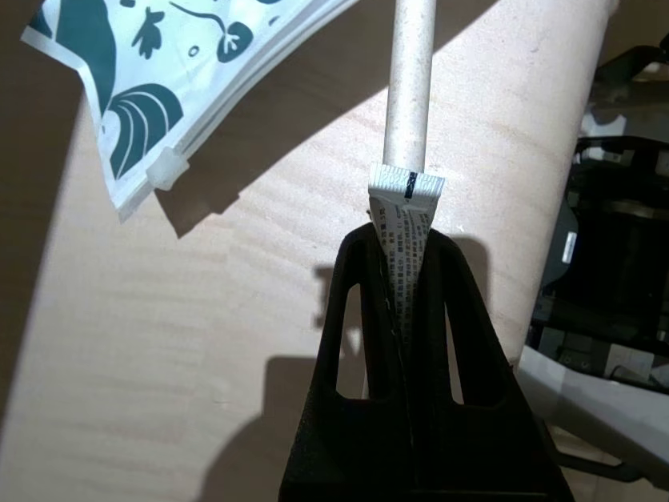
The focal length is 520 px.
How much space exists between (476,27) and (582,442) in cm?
68.6

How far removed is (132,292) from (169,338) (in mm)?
25

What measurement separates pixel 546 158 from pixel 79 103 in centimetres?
19.9

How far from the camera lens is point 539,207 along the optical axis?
0.699ft

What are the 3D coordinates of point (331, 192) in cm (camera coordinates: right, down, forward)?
(-0.1, -2.4, 21.5)

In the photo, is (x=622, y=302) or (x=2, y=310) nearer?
(x=2, y=310)

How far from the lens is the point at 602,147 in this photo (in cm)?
75.2

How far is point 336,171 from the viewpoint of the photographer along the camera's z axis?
0.215 metres

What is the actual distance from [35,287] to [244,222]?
9.6 centimetres

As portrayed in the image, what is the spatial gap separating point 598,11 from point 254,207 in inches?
6.54

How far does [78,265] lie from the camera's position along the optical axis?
0.738 feet

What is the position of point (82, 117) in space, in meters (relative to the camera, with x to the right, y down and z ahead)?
(-0.108, -0.057, 0.227)

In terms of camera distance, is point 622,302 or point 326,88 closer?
point 326,88

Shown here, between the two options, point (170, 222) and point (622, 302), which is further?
point (622, 302)

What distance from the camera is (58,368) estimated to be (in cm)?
22.5

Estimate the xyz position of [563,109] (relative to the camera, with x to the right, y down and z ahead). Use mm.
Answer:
(95, -59, 213)

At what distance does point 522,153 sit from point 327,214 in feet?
0.273

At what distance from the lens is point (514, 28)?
0.687ft

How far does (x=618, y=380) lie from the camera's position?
0.702 meters

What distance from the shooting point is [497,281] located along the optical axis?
0.210 meters

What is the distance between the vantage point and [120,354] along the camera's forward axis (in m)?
0.222
